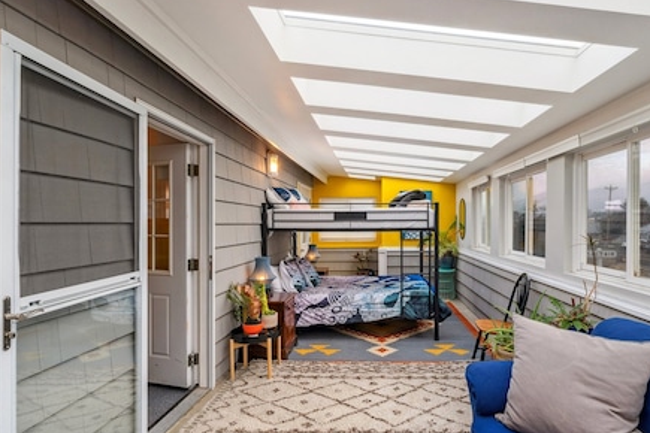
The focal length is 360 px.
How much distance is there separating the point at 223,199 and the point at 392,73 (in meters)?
1.84

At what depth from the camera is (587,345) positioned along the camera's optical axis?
53.4 inches

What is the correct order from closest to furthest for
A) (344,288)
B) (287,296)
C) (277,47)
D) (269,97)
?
1. (277,47)
2. (269,97)
3. (287,296)
4. (344,288)

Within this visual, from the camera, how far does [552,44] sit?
204cm

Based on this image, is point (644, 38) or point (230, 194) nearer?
point (644, 38)

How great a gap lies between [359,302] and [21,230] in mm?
3412

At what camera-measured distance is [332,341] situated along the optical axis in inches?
163

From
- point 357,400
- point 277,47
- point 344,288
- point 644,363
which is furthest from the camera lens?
point 344,288

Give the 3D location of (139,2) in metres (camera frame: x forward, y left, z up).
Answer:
(1.87, 0.83, 1.00)

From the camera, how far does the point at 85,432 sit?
5.90 feet

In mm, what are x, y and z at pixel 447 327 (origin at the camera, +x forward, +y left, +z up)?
(4485, -1655, -1480)

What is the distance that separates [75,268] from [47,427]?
0.63 meters

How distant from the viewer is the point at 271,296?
3.70 meters

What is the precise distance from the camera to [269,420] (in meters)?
2.44

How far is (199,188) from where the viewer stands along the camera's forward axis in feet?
10.1

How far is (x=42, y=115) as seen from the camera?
159 cm

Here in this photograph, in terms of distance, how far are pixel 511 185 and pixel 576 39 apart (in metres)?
3.20

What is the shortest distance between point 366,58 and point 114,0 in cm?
127

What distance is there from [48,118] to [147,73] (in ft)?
2.97

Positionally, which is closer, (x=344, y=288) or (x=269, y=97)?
(x=269, y=97)

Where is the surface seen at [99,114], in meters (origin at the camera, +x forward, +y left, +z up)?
(1.89, 1.02, 0.48)

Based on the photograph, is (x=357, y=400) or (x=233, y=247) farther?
(x=233, y=247)

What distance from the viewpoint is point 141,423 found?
2.14m
